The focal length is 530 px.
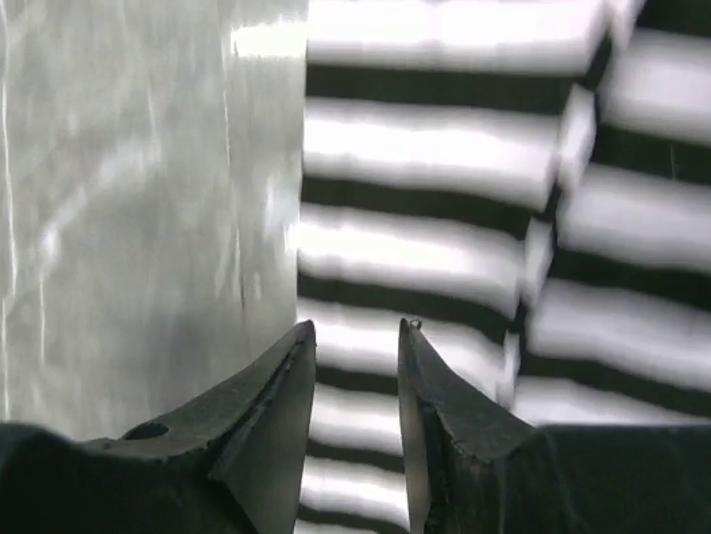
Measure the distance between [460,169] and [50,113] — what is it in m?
0.19

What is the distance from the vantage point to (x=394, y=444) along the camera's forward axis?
0.23 meters

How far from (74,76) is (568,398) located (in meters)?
0.24

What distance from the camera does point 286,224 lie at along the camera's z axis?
0.21 metres

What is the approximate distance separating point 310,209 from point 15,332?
0.21 m

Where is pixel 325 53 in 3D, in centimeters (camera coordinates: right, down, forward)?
(-1.0, -7.4, 18.3)

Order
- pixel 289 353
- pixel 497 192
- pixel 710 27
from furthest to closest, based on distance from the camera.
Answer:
pixel 497 192 → pixel 710 27 → pixel 289 353

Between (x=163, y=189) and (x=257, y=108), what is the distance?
60 mm

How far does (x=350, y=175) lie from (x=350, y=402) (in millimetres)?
98

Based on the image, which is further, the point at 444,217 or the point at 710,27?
the point at 444,217

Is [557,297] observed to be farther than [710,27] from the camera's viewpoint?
Yes

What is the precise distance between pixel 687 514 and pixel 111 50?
246mm

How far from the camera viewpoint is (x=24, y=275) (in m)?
0.29

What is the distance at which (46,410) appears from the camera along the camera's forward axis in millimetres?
321

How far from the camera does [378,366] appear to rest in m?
0.22

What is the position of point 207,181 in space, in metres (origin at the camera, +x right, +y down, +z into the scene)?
(-0.061, -0.035, 0.221)

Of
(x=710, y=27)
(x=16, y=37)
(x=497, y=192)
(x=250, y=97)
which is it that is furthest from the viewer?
(x=16, y=37)

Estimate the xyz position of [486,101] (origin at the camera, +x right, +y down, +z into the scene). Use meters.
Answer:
(0.042, -0.053, 0.168)

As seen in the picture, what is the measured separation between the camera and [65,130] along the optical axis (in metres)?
0.24

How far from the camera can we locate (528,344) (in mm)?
188

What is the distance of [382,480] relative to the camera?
0.23m

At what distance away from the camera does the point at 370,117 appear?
0.18 m
